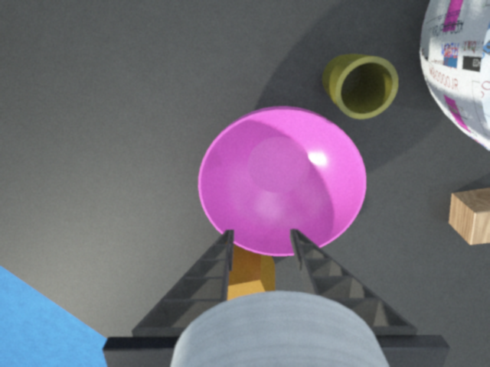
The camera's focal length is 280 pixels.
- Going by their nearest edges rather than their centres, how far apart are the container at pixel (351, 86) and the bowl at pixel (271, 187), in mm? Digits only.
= 10
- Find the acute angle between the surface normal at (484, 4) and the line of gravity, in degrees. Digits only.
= 89
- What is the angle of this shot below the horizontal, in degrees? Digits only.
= 62
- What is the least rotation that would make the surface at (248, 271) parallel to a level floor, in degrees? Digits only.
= 90
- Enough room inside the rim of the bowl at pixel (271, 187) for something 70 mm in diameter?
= Yes.
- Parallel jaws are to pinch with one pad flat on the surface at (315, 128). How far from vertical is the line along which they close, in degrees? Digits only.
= 46
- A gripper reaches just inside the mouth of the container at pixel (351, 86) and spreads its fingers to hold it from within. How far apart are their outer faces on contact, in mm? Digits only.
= 30
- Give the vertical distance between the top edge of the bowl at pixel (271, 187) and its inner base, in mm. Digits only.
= 51
